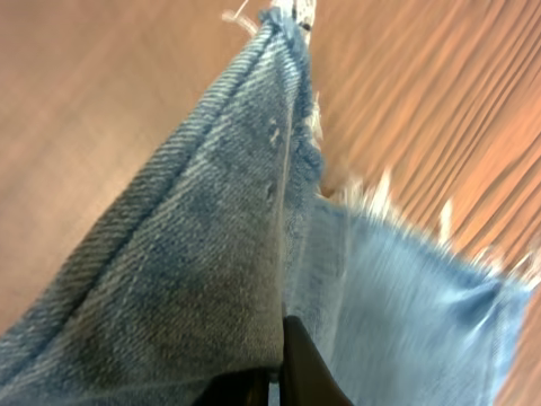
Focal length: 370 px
Q: i need the depth for the surface at 432,55
A: 21.6 centimeters
Q: Not the pixel distance, the real one: how far is the frayed hem located at 424,236 from the surface at 97,203?
A: 18.3 centimeters
Q: What's the camera's distance to the frayed hem located at 424,236?
A: 21.1 centimeters
Q: nearer the camera? the surface at 344,368 or the surface at 289,365
A: the surface at 289,365
Q: From the camera, how far is the surface at 471,264?
A: 21.3 centimeters
Q: please estimate depth for the surface at 97,203
A: 19.4 centimeters
